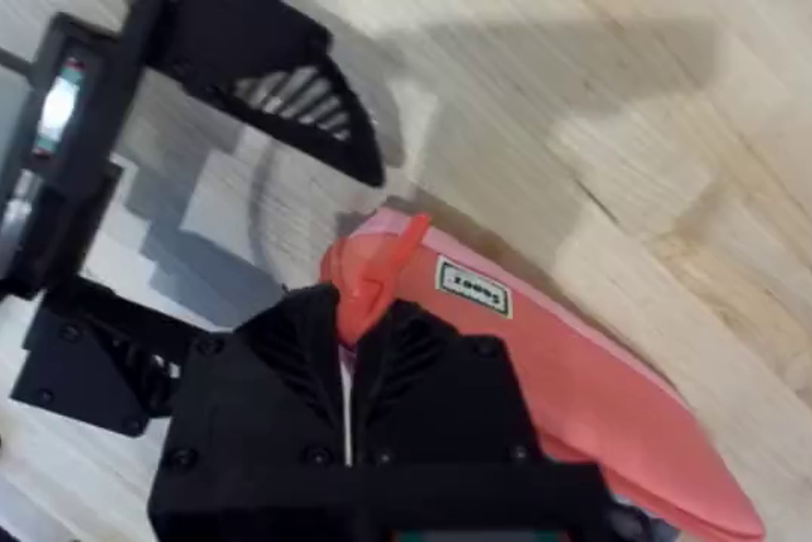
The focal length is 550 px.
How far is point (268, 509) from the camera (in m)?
0.097
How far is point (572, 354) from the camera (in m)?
0.237
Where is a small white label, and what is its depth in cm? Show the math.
Position in the image: (474, 286)
Opposite edges: (437, 270), (511, 307)
Size in pixels = √((511 - 437)² + (307 - 270)²) = 83 px
True size ≈ 3.6 cm
Depth = focal length · true size / size in pixels = 550 · 3.6 / 83 = 23.9 cm
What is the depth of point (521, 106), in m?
0.272
